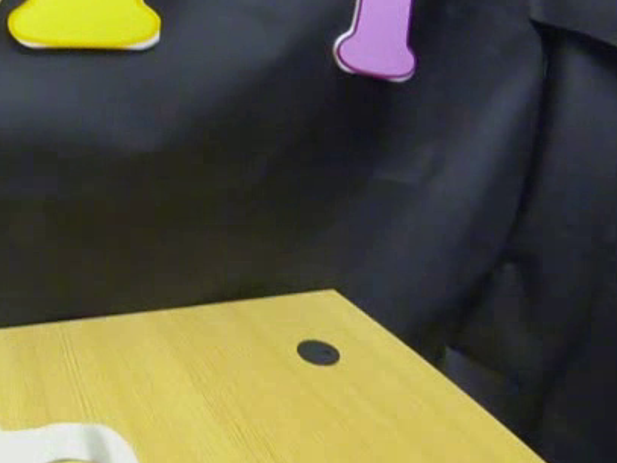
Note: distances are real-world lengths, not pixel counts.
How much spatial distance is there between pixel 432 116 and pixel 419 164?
8.4cm

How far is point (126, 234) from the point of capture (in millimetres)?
487

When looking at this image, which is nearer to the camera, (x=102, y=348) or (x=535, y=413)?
(x=102, y=348)

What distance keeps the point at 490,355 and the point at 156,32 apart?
0.801 meters

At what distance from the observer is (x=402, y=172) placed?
693 millimetres

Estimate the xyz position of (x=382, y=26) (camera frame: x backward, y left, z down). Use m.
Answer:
(-0.568, -0.114, -0.294)

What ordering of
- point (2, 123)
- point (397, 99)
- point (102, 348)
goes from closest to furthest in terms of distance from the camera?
point (2, 123) < point (102, 348) < point (397, 99)

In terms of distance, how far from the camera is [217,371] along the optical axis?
1.551 feet

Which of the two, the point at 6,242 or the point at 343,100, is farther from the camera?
the point at 343,100

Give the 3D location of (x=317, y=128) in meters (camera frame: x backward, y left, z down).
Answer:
(-0.577, -0.017, -0.140)

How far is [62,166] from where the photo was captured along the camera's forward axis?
16.37 inches

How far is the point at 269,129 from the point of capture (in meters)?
0.539

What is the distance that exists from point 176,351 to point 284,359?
0.398 ft

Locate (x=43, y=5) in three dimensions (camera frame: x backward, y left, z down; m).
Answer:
(-0.353, 0.211, -0.249)

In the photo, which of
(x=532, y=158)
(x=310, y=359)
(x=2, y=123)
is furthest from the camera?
(x=532, y=158)

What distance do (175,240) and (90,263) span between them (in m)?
0.100

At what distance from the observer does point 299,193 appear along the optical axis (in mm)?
605

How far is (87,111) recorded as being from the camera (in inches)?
16.21

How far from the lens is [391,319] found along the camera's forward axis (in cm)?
77.6

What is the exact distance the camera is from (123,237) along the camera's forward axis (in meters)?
0.487

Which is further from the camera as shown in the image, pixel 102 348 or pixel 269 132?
pixel 269 132

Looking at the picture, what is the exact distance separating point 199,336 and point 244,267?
0.122 metres

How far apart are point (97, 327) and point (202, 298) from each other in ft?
0.463
